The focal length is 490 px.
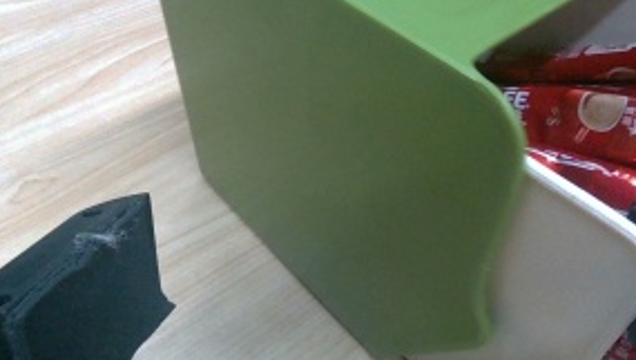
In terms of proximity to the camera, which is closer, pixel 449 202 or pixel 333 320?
pixel 449 202

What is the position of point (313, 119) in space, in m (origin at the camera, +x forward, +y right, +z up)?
(0.129, -0.001, 0.016)

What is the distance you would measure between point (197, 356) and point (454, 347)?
0.098 meters

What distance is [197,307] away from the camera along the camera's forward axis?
0.628 ft

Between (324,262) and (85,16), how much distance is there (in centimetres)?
25.8

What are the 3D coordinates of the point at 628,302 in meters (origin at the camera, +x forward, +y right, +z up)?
(0.077, 0.052, -0.020)

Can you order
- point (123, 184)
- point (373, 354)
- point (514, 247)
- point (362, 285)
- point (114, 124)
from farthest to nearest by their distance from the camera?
point (114, 124)
point (123, 184)
point (373, 354)
point (362, 285)
point (514, 247)

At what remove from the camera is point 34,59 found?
29.3 centimetres

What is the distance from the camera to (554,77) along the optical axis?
16.6cm

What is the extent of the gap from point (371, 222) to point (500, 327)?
42 millimetres

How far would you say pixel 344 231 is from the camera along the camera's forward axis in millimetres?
145

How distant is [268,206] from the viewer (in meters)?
0.183

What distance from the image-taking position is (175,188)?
0.231 metres

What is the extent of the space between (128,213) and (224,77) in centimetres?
8.7

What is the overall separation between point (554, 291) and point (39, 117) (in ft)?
0.856

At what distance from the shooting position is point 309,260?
0.178 m

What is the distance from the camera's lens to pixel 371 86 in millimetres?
104

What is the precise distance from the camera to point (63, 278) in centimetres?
6.4

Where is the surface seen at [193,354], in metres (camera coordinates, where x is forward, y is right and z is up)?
(0.179, -0.046, -0.065)

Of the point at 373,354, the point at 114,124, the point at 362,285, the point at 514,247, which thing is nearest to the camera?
the point at 514,247

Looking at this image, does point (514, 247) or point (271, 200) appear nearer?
point (514, 247)

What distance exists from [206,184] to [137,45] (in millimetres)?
126
